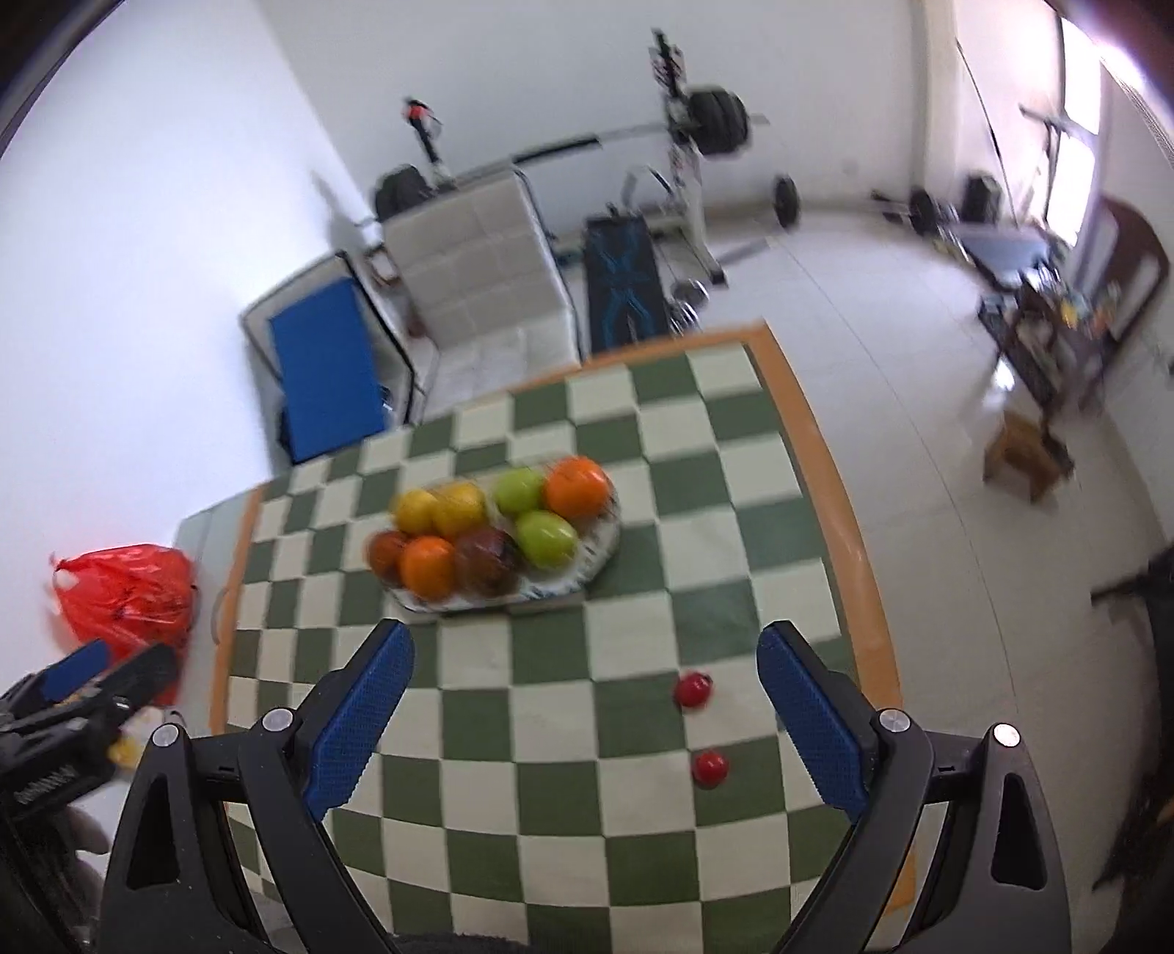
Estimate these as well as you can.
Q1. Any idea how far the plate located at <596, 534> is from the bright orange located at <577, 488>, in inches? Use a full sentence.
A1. distance from the plate located at <596, 534> to the bright orange located at <577, 488> is roughly 1.9 inches

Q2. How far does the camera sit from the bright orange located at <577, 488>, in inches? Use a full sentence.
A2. The camera depth at the bright orange located at <577, 488> is 16.7 inches.

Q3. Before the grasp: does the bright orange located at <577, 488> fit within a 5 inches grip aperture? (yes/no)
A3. yes

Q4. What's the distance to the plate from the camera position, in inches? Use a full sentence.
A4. The plate lies at roughly 17.1 inches from the camera.

